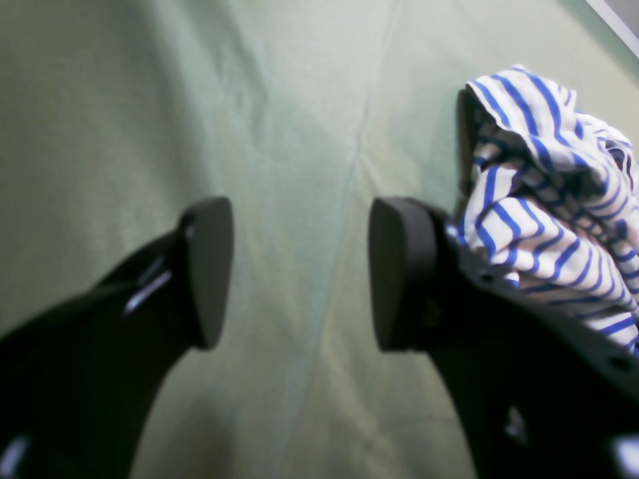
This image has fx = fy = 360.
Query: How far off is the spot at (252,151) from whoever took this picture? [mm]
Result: Its depth is about 215 mm.
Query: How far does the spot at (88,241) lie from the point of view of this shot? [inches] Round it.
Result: 6 in from the camera.
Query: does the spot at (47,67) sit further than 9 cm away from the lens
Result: Yes
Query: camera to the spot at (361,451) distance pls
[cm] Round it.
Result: The depth is 19 cm.
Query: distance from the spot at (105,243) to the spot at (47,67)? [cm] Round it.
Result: Roughly 10 cm.
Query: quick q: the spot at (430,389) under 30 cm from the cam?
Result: Yes
